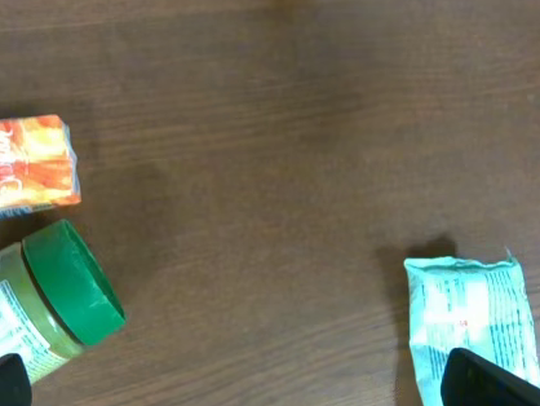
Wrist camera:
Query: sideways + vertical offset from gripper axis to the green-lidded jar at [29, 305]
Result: The sideways and vertical offset from the gripper's axis to the green-lidded jar at [29, 305] is 9.5 centimetres to the left and 4.3 centimetres down.
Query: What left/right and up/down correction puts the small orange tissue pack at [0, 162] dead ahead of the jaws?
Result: I'd say 13.5 centimetres to the left and 0.1 centimetres up.
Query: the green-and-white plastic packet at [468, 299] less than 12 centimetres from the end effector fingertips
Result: nope
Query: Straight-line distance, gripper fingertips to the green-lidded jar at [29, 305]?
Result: Distance is 13.3 centimetres.
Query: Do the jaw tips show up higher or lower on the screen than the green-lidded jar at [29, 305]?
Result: The jaw tips are lower in the photo.
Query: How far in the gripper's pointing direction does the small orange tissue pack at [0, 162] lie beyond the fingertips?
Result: That'd be 15.8 centimetres.
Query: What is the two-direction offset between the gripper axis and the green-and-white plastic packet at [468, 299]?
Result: The in-plane displacement from the gripper axis to the green-and-white plastic packet at [468, 299] amounts to 14.5 centimetres to the right and 8.4 centimetres down.
